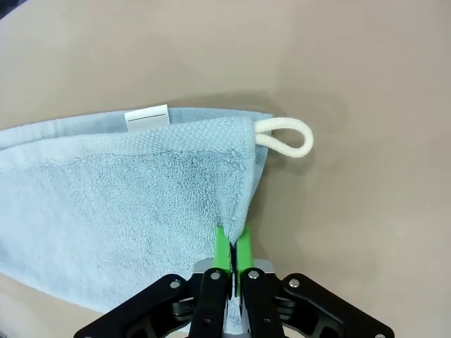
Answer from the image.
Suppose the white label at x=146, y=119 gets carried past the white strip at x=276, y=123 to its far side. Would it go right or left across the image?
right

Is the white label at x=146, y=119 the wrong answer to 'which is more to the right in this image, the white label at x=146, y=119 or the white strip at x=276, y=123?'
yes

Which side edge of the image is the blue towel at x=110, y=209 not close to, left or right?
right

To push the blue towel at x=110, y=209 out of the shot without it ever being centred, should the camera turn right or left?
right

